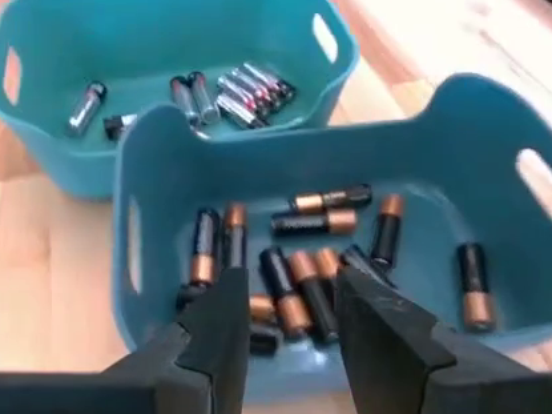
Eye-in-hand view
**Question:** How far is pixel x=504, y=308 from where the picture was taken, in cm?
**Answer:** 24.1 cm

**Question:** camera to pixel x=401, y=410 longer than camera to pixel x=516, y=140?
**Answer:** no

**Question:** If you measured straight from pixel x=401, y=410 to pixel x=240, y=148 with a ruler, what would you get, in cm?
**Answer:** 18.9 cm

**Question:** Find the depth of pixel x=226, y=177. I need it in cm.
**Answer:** 25.8 cm

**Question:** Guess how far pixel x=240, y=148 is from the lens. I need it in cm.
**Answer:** 24.6 cm

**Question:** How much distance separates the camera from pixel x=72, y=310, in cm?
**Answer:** 22.5 cm

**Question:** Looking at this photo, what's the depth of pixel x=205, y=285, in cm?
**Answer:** 23.3 cm

